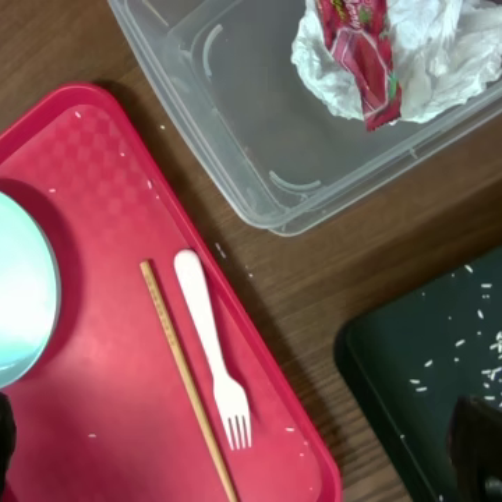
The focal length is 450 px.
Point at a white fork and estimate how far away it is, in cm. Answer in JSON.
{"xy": [229, 395], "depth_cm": 35.6}
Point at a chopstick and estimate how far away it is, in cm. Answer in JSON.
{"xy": [145, 264], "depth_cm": 37.2}
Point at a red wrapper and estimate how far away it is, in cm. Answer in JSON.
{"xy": [360, 60], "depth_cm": 29.3}
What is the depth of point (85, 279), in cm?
39.0
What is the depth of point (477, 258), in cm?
31.6
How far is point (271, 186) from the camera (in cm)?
35.0
